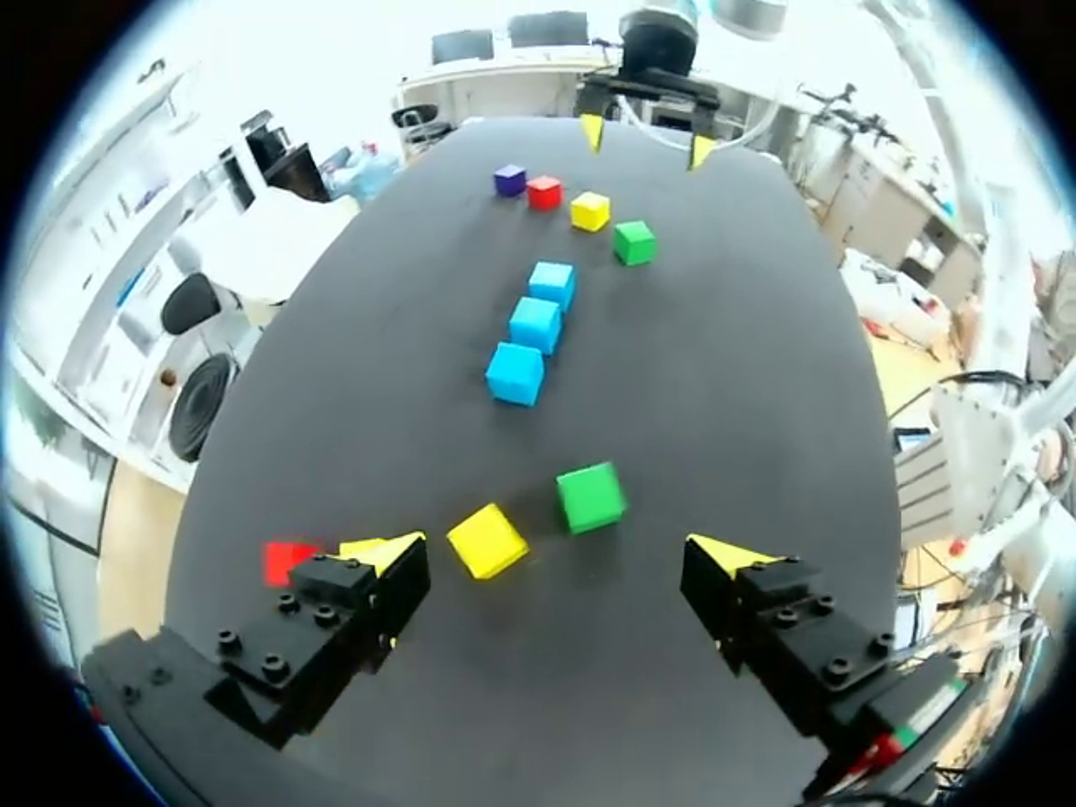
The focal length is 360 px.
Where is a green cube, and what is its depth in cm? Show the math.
Position in the image: (592, 496)
Endpoints: (584, 470), (600, 526)
Size in pixels = √((600 - 584)² + (526 - 470)²) = 58 px
True size ≈ 3.3 cm
Depth = focal length · true size / size in pixels = 360 · 3.3 / 58 = 20.5 cm
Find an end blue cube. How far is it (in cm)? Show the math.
Position in the image: (513, 374)
Endpoints: (508, 400), (522, 345)
Size in pixels = √((522 - 508)² + (400 - 345)²) = 57 px
True size ≈ 3.9 cm
Depth = focal length · true size / size in pixels = 360 · 3.9 / 57 = 24.6 cm
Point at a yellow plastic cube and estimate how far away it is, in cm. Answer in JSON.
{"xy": [488, 542], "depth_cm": 18.0}
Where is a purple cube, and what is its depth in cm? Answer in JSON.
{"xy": [510, 180], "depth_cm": 36.9}
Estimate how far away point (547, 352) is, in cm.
26.4
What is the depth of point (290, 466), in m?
0.231
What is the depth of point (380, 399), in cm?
25.8
